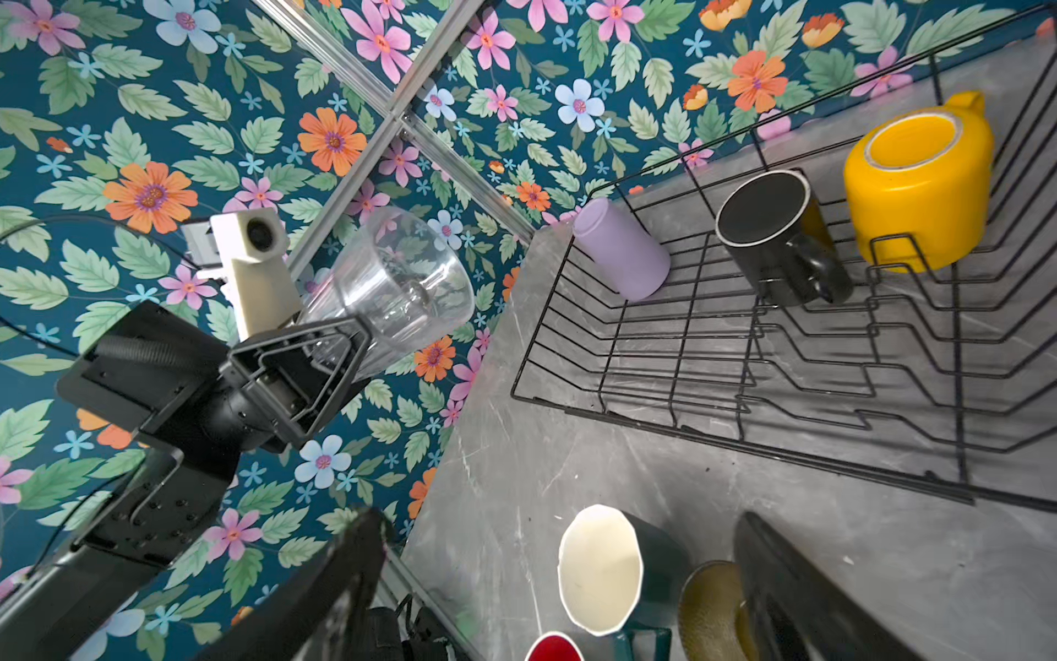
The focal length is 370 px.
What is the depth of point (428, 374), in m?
0.823
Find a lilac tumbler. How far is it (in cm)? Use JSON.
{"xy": [633, 260], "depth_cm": 48.7}
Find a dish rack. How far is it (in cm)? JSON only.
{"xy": [900, 389], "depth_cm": 30.3}
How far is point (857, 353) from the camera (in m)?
0.336
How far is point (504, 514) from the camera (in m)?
0.550
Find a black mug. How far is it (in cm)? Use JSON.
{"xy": [772, 232], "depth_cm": 31.1}
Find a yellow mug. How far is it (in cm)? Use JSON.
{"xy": [919, 163], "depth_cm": 25.5}
